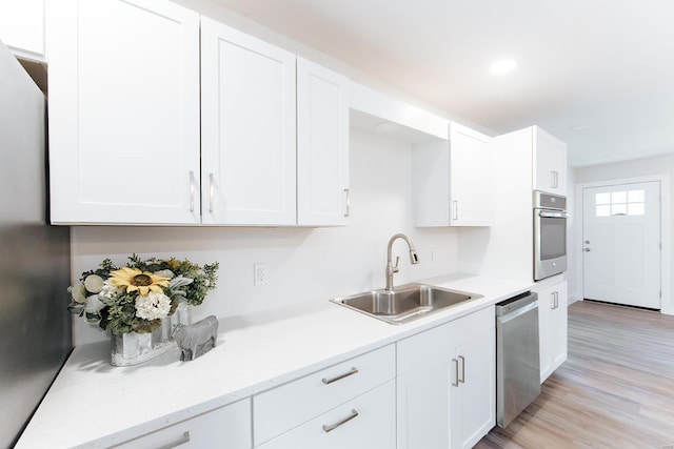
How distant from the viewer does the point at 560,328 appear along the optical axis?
248 centimetres

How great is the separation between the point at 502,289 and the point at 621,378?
65.7 inches

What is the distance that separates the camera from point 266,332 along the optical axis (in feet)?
3.92

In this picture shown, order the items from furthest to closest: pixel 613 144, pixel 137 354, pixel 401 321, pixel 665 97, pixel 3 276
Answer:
1. pixel 613 144
2. pixel 665 97
3. pixel 401 321
4. pixel 137 354
5. pixel 3 276

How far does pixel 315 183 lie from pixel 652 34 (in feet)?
6.89

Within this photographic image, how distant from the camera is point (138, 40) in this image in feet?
3.06

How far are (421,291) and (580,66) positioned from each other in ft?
6.23

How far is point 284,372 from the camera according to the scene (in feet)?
2.85

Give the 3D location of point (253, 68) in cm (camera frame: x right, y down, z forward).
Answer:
(-34, -64, 116)

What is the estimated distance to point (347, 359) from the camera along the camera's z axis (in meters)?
1.02

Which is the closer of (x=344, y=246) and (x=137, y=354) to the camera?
(x=137, y=354)

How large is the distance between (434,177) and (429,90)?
28.9 inches

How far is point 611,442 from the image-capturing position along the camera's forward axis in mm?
1736

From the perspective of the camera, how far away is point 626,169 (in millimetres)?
4641

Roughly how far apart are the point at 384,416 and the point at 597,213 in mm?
5742

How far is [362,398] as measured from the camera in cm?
107

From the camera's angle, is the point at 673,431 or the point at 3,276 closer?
the point at 3,276

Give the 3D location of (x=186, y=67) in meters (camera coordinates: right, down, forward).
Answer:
(-0.54, -0.56, 1.02)

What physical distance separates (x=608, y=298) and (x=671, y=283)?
0.78m

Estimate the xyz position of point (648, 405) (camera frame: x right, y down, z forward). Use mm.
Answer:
(2269, 1320, 2072)

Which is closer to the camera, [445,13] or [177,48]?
[177,48]

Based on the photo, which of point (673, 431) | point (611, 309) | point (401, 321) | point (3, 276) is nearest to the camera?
point (3, 276)

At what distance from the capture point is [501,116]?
9.27 feet
